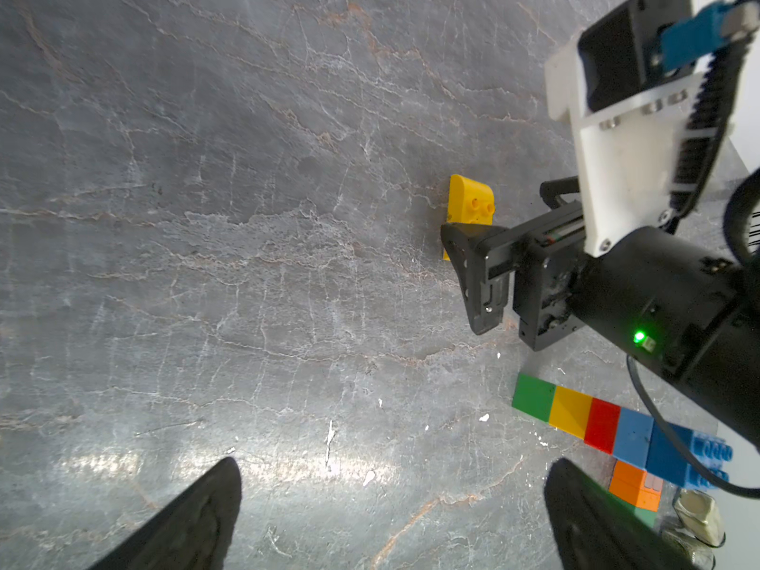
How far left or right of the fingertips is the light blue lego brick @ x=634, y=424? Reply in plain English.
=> 15.7 cm right to line up with the light blue lego brick @ x=634, y=424.
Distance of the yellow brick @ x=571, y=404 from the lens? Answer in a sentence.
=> It's roughly 25.3 cm from the lens.
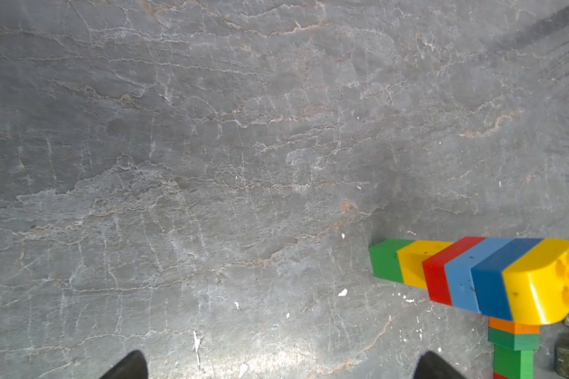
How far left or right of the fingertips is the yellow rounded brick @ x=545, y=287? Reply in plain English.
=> 15.6 cm right to line up with the yellow rounded brick @ x=545, y=287.
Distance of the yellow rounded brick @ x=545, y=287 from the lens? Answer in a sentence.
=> It's roughly 16.5 cm from the lens.
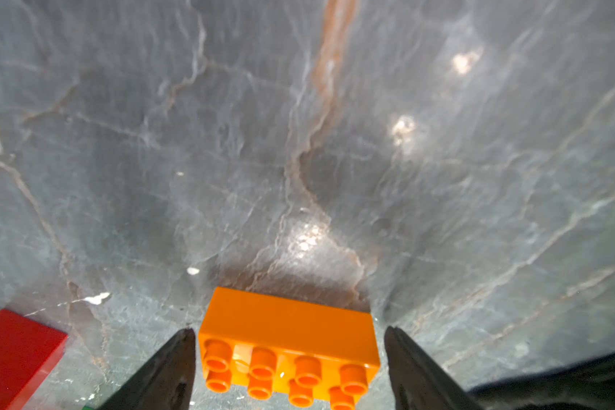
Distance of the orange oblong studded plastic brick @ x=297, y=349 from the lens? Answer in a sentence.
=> It's roughly 8.3 cm from the lens.
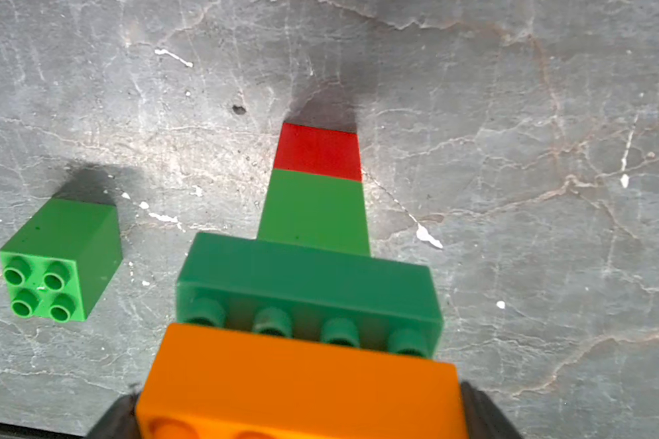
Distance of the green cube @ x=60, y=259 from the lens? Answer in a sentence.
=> It's roughly 17.8 cm from the lens.
